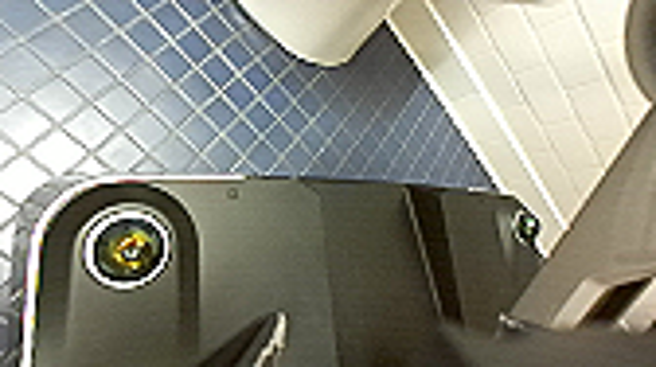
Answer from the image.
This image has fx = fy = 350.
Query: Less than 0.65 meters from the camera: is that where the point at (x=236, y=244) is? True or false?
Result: True.
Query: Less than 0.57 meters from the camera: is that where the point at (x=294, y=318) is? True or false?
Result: True.
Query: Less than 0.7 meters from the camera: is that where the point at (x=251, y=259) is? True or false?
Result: True.
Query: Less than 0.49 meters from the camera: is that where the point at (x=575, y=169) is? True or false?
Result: False.
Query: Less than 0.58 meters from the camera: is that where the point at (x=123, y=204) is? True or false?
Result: True.
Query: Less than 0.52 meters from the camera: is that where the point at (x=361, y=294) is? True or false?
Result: True.
